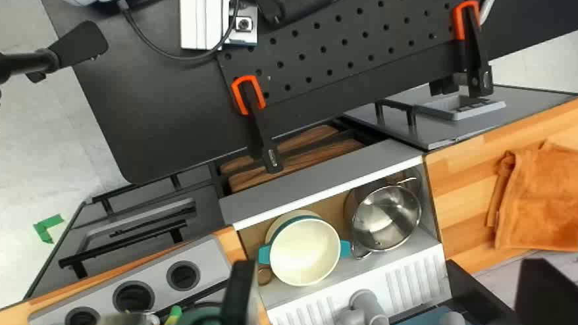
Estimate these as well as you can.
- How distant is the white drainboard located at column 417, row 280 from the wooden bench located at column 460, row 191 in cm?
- 17.0cm
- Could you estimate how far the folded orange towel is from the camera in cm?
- 83.8cm
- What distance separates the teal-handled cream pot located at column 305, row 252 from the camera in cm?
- 84.9cm
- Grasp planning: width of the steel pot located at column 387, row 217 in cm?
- 13.5cm
